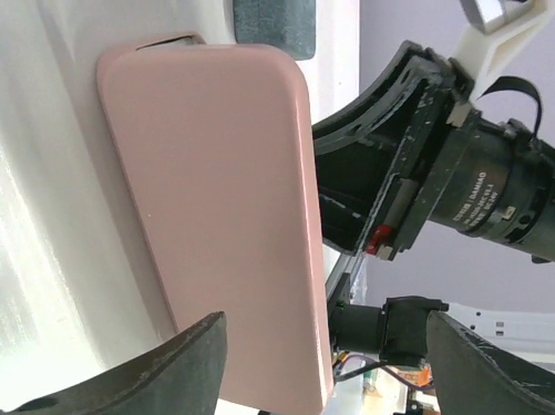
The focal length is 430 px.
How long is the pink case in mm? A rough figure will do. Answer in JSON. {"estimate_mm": 188}
